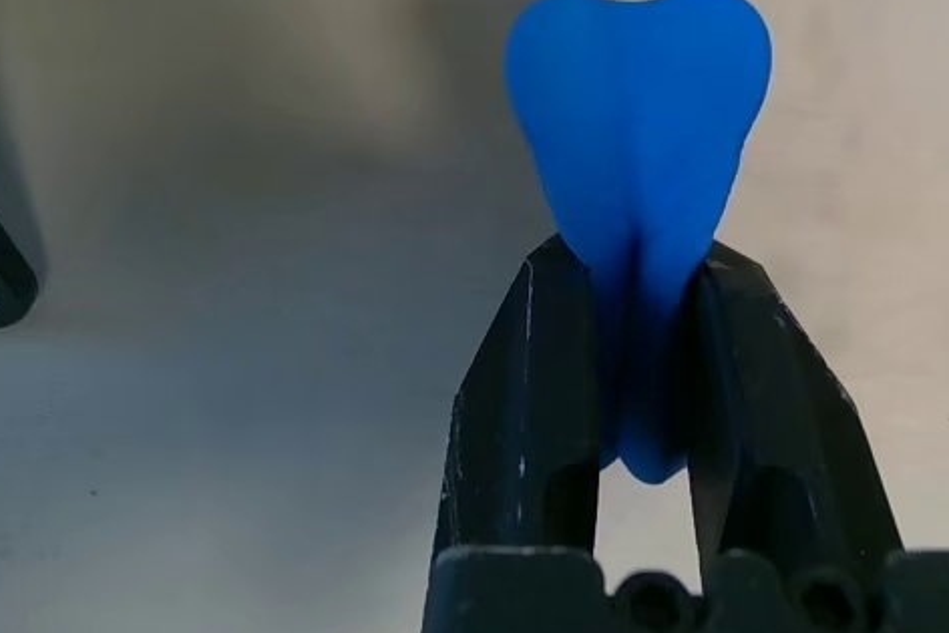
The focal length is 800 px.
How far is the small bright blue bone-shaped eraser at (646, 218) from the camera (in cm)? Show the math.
Real span ~ 6.7 cm
Endpoints: (637, 3), (658, 479)
Apparent span = sqrt((658 - 637)**2 + (479 - 3)**2) = 476 px
Depth = focal length * real span / apparent span = 800 * 6.7 / 476 = 11.3 cm
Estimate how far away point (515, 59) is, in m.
0.102
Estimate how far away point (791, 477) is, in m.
0.080
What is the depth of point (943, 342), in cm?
15.0
